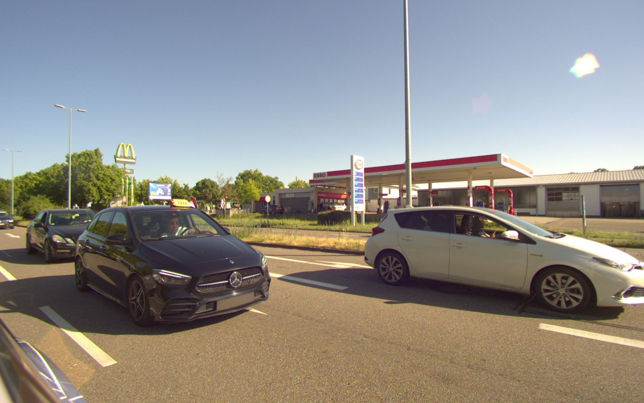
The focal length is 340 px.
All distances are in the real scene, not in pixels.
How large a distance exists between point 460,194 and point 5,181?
7587 cm

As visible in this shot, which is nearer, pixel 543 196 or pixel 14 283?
pixel 14 283

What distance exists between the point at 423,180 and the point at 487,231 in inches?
1706

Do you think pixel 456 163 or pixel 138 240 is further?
pixel 456 163

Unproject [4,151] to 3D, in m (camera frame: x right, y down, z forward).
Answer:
(-47.26, -7.26, 49.55)

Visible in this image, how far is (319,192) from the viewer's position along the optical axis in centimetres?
5547

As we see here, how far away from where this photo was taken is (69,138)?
97.0ft

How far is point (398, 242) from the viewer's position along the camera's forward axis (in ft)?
20.3

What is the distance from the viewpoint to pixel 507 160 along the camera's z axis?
3260cm

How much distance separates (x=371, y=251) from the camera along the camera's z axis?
21.3 feet

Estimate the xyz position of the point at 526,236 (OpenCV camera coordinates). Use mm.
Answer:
(3028, 506, 5059)

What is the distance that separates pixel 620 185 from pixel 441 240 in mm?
52378

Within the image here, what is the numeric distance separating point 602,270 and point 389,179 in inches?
1618

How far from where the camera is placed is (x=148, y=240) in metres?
5.71

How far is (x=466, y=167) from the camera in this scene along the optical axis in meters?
33.0

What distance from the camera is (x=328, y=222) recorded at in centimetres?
3274

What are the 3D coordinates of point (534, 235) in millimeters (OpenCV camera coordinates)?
(3262, 505, 5245)

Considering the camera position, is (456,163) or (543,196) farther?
(543,196)

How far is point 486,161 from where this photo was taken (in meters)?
31.8

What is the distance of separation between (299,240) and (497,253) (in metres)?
8.00

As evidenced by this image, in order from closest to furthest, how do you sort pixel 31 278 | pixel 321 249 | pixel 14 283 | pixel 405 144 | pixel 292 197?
1. pixel 14 283
2. pixel 31 278
3. pixel 405 144
4. pixel 321 249
5. pixel 292 197

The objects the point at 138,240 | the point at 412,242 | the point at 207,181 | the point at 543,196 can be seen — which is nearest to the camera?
the point at 138,240

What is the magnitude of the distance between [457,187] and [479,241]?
184ft
